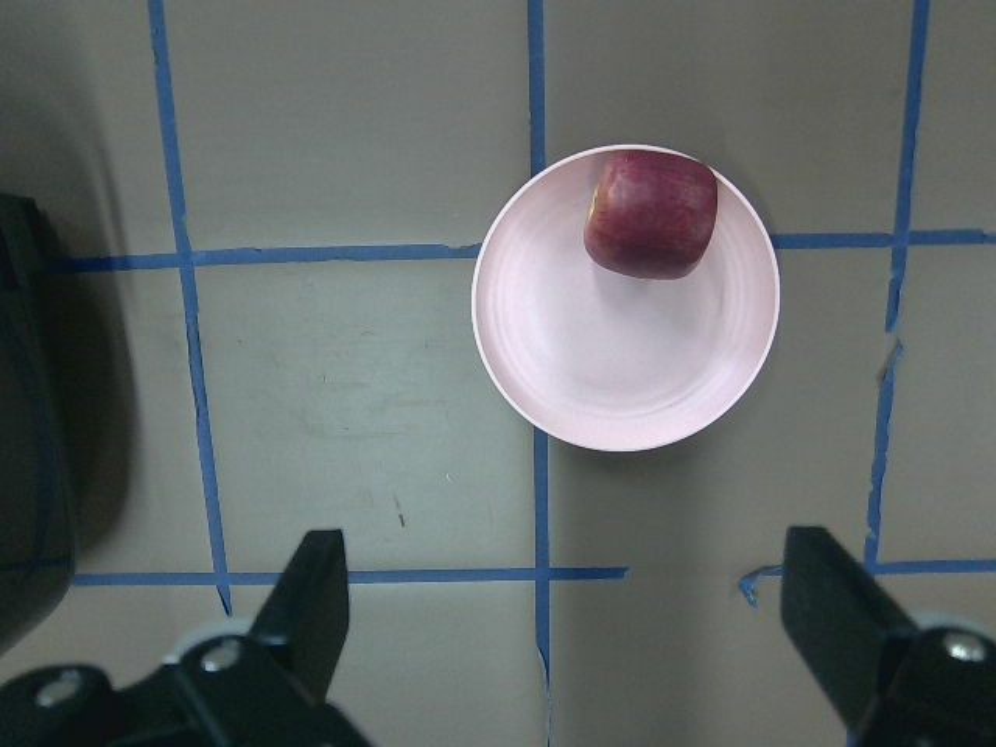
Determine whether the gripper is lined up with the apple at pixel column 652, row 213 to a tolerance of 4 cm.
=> No.
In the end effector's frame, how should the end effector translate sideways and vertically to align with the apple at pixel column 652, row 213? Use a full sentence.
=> The gripper should go 0.06 m to the right and 0.07 m up.
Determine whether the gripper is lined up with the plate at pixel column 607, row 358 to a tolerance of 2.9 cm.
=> No.
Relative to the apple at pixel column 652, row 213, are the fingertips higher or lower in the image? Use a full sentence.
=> In the image, the fingertips appear lower than the apple at pixel column 652, row 213.
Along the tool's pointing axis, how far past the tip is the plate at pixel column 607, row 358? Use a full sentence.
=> Looking down the gripper's axis, the fingertips are behind the plate at pixel column 607, row 358 by 0.34 m.
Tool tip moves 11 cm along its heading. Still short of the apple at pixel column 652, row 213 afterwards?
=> Yes.
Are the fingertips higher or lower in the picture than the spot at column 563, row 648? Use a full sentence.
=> The fingertips are higher in the picture.
